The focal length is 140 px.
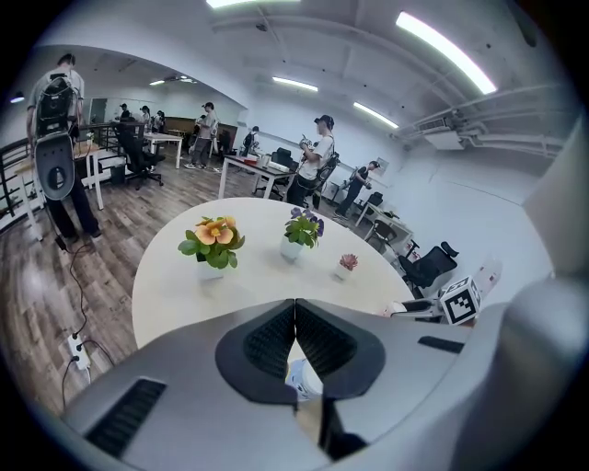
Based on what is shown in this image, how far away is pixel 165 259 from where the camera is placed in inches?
9.70

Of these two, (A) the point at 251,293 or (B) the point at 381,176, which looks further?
(B) the point at 381,176

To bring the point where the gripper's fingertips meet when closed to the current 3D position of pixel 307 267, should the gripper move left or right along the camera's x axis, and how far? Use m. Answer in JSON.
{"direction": "right", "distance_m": 0.039}

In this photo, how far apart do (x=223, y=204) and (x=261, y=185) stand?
9.999ft

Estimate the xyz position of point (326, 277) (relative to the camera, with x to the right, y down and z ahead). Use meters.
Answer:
(0.104, 0.139, 0.410)

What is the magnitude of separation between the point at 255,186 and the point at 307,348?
3132 millimetres

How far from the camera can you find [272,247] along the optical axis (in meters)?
0.441

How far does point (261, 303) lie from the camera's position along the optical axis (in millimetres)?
267

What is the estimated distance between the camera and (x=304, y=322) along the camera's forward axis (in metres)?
0.093

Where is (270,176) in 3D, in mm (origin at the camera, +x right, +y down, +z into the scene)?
(-270, -676, 1587)

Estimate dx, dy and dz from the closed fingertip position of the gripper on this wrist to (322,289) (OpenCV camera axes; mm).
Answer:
(74, 104, 251)

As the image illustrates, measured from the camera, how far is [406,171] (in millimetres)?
3484

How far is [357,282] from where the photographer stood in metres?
0.437

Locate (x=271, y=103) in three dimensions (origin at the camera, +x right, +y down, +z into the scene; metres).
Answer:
(-0.701, -4.392, 3.685)

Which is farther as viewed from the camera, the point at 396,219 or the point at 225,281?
the point at 396,219

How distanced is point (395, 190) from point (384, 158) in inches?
45.31

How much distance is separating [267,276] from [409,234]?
3.390 m

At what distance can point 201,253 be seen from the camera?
22.1 centimetres

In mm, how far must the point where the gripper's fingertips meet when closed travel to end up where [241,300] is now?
202

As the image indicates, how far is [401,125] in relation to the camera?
2666mm

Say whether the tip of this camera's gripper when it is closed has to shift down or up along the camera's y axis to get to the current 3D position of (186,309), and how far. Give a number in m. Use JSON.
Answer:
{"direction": "down", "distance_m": 0.084}

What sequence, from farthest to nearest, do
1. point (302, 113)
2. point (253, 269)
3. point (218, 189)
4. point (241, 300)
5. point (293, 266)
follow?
point (302, 113)
point (218, 189)
point (293, 266)
point (253, 269)
point (241, 300)

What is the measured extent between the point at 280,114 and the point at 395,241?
5.127 meters

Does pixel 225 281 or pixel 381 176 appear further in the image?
pixel 381 176

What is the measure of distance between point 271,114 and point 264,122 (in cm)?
38.2

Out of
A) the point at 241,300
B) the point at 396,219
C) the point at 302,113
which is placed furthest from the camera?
the point at 302,113

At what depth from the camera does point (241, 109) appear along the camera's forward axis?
3.892 meters
